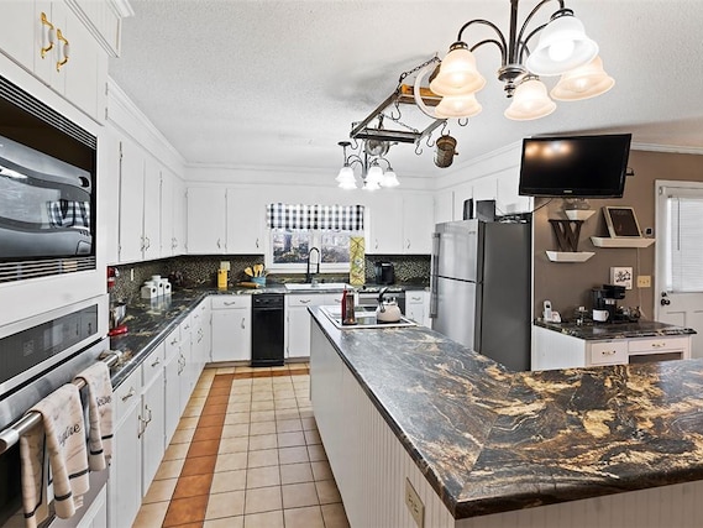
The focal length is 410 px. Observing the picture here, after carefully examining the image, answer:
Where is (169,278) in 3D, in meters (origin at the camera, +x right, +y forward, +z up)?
(-2.25, 5.00, -0.18)

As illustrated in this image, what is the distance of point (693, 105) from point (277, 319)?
421 cm

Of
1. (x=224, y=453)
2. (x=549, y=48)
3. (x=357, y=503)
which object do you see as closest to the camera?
(x=549, y=48)

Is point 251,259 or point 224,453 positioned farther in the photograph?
point 251,259

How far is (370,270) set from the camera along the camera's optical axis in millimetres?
5823

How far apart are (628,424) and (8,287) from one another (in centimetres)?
175

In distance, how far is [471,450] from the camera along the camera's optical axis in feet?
3.60

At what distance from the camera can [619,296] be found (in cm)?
350

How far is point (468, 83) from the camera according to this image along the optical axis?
54.3 inches

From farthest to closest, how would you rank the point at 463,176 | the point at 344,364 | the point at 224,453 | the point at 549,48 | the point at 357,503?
the point at 463,176
the point at 224,453
the point at 344,364
the point at 357,503
the point at 549,48

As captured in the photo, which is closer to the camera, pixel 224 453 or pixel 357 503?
pixel 357 503

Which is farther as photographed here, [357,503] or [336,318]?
[336,318]

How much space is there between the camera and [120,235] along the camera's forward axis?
269 centimetres

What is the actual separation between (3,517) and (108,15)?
1.66 metres

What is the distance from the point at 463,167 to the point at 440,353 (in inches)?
130

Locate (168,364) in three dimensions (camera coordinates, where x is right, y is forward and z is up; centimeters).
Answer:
(-123, 271, -67)

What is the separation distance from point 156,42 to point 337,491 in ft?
8.64

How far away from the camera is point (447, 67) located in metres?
1.34

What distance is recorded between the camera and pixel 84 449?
1181 millimetres

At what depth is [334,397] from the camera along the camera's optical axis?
2.37 metres

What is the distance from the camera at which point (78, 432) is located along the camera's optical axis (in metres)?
1.16

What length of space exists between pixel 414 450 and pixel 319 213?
4.68 meters

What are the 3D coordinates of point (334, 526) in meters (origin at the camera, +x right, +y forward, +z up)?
(-0.09, 2.12, -1.36)
